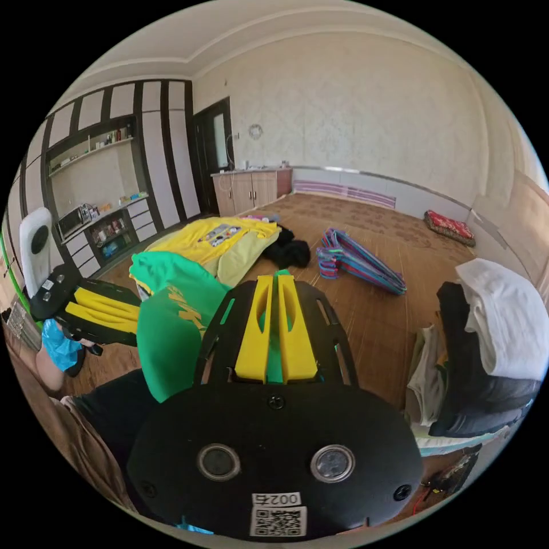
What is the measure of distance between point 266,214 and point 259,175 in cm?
89.0

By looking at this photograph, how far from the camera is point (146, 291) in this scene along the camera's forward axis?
1.806 feet

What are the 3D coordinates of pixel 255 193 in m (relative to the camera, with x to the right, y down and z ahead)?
(-0.278, -1.083, 1.903)

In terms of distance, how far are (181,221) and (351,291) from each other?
11.020 feet

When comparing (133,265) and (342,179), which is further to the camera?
(342,179)

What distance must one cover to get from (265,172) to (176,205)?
2.01 metres

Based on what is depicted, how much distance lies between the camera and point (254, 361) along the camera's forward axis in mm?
63

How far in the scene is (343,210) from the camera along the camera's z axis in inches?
52.51

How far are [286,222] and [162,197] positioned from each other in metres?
2.68

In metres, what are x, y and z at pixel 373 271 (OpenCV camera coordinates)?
(0.319, -0.019, 0.480)

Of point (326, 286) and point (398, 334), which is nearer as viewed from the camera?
point (398, 334)

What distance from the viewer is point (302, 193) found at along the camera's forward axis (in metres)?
1.93

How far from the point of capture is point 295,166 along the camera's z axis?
5.982ft

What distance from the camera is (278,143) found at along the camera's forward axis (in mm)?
1737

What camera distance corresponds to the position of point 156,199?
218.9 centimetres

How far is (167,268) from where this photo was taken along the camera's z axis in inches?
19.55

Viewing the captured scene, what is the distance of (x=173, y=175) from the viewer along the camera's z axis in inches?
89.01

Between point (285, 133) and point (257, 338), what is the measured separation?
8.040 ft

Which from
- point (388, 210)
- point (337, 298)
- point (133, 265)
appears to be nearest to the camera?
point (337, 298)

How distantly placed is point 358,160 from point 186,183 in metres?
3.00

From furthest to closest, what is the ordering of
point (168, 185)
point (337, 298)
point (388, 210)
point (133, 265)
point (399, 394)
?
point (168, 185), point (388, 210), point (133, 265), point (337, 298), point (399, 394)

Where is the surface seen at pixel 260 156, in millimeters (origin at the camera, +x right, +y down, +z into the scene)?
(-249, -1762, 1974)

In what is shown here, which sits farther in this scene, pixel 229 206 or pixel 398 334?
pixel 229 206
